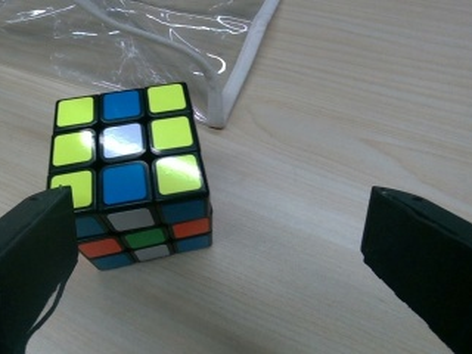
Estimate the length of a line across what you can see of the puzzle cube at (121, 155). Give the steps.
Real size ≈ 7.4 cm
Opposite edges: (109, 93), (142, 259)
Size in the image = √((142 − 109)² + (259 − 93)²) = 169 px
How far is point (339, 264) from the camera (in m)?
0.148
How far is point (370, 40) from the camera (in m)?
0.233
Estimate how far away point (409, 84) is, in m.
0.207
